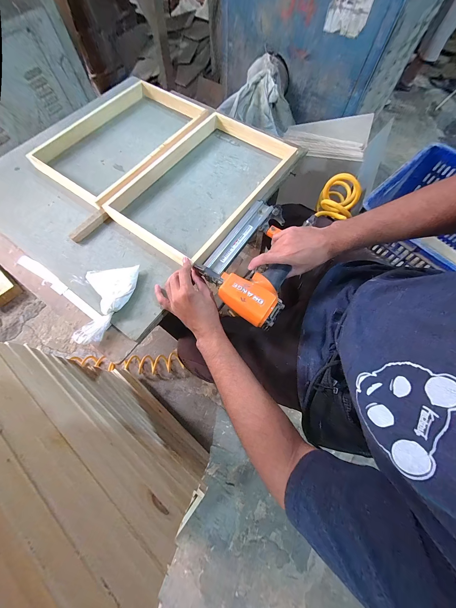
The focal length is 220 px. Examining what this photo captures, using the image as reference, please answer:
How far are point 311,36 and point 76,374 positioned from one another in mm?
1035

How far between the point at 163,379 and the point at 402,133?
73.30 inches

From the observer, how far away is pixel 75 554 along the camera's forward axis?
0.583ft

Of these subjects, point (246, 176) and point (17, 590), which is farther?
point (246, 176)

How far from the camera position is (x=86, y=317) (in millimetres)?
406

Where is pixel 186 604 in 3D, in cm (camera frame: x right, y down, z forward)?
(-11.0, 80.4, 58.6)

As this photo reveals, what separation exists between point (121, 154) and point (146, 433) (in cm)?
66.6

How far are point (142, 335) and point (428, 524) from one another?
396 millimetres

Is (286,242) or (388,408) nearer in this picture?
(388,408)

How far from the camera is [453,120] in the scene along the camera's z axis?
1323 millimetres

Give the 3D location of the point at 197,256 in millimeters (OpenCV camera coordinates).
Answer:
(-58, -89, 409)

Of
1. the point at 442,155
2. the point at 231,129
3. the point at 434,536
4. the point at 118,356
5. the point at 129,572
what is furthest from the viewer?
the point at 442,155

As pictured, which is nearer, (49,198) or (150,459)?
(150,459)

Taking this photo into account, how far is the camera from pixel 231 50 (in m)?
0.73

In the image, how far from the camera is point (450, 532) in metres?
0.15

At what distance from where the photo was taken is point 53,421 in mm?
286

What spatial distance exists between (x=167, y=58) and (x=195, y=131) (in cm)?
84.0

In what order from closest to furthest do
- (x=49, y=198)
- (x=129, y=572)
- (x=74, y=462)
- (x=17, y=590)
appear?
(x=17, y=590)
(x=129, y=572)
(x=74, y=462)
(x=49, y=198)

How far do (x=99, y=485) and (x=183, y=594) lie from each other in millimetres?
667

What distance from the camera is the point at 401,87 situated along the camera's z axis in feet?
4.72

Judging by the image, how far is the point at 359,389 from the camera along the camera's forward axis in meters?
0.26

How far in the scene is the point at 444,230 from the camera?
1.070ft

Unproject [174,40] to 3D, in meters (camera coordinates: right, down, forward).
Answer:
(-0.278, -1.366, 1.137)
